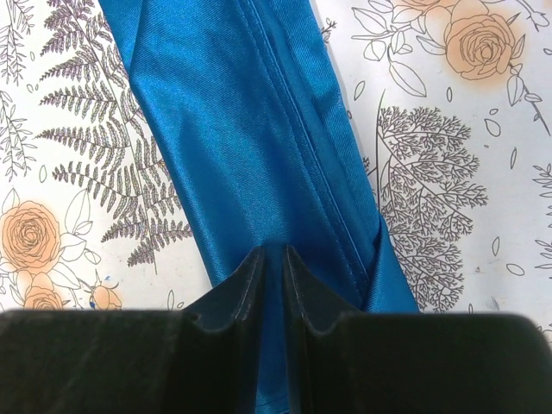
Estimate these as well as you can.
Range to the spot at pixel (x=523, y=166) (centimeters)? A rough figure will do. About 14 cm
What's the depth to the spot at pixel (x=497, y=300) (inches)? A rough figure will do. About 6 in
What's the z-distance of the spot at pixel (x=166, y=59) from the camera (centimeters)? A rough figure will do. About 15 cm
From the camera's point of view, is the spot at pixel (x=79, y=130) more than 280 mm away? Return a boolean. False
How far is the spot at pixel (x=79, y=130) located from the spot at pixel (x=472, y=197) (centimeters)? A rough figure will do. About 19 cm
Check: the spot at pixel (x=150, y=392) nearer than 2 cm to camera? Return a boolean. False
